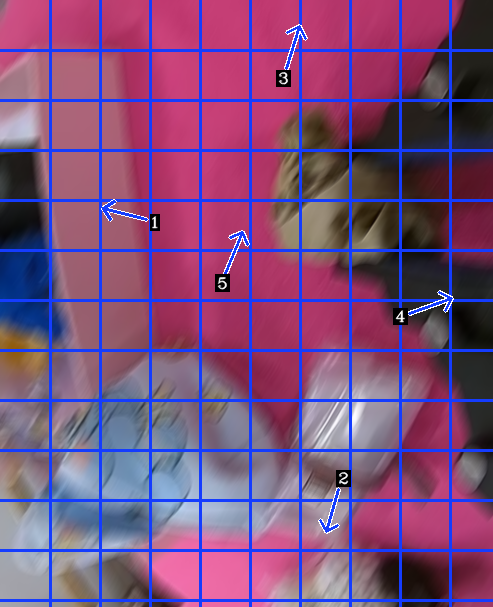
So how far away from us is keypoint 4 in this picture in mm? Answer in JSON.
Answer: {"answer_mm": 77}
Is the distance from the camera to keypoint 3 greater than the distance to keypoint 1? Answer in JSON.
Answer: {"answer": false}
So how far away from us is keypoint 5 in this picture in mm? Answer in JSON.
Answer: {"answer_mm": 168}
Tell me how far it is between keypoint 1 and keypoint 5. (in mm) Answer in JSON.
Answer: {"answer_mm": 67}
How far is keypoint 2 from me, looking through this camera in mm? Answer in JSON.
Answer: {"answer_mm": 152}
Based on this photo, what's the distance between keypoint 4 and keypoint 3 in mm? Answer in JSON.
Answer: {"answer_mm": 104}
